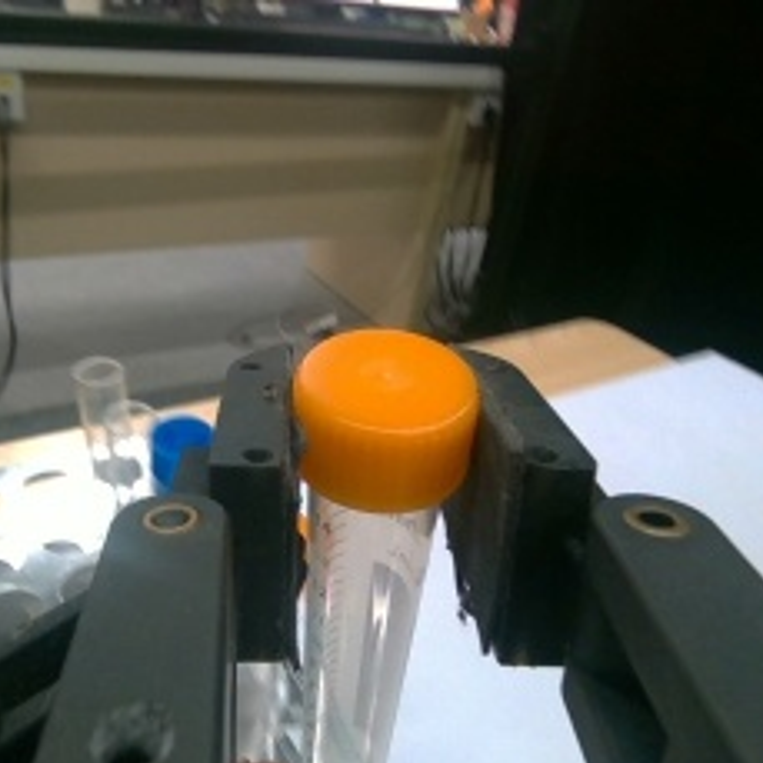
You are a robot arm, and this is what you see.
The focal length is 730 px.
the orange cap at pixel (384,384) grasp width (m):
0.02
